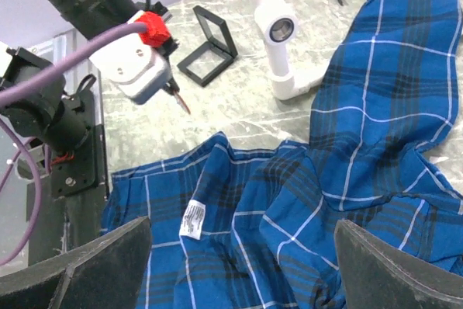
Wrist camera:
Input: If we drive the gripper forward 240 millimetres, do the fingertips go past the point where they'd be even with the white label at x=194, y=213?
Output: yes
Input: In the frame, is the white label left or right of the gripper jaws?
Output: left
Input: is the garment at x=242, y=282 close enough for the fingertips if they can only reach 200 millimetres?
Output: no
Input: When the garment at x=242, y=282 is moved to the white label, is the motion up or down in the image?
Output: up
